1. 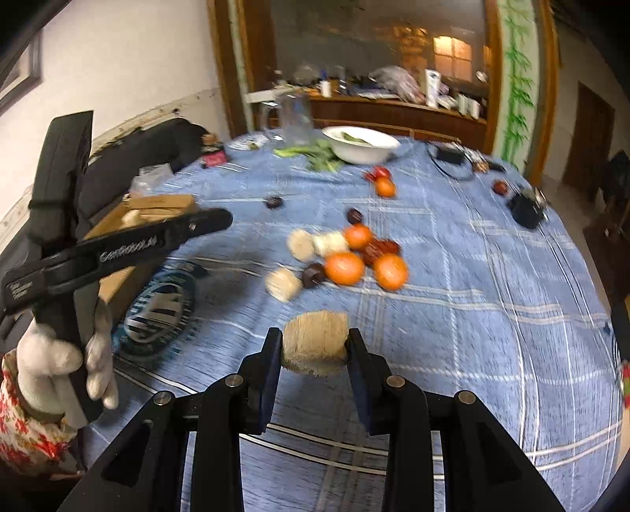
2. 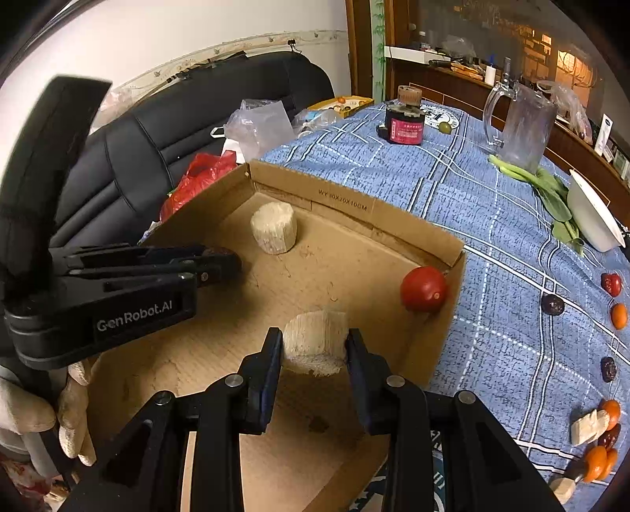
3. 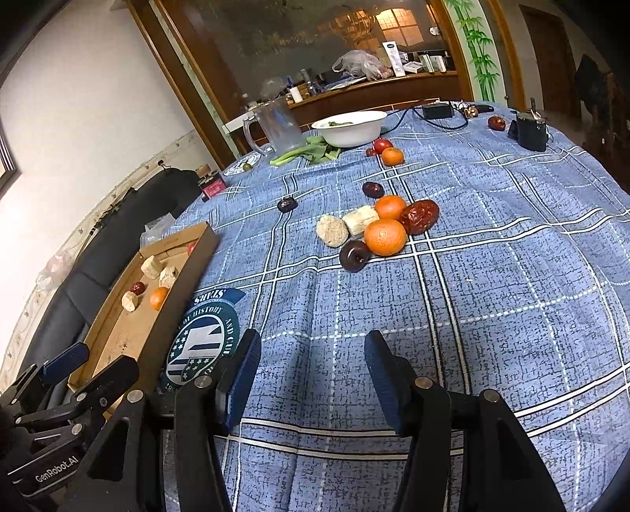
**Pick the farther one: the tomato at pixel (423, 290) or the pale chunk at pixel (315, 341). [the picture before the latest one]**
the tomato

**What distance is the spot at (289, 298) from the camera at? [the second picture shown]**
16.4 centimetres

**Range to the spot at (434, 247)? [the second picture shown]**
15.4 centimetres

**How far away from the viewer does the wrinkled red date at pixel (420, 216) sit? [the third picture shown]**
20.0 centimetres

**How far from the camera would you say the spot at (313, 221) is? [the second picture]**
20.5 centimetres

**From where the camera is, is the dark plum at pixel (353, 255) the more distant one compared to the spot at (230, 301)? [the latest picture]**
no

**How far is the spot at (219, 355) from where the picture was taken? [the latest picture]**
19.8 centimetres

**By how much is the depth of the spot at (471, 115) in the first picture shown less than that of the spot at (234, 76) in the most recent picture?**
44.0 centimetres

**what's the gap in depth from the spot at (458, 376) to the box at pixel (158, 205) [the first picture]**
20.9 centimetres

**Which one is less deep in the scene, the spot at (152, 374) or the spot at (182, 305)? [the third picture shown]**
the spot at (152, 374)

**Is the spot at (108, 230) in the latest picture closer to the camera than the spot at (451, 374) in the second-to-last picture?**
no

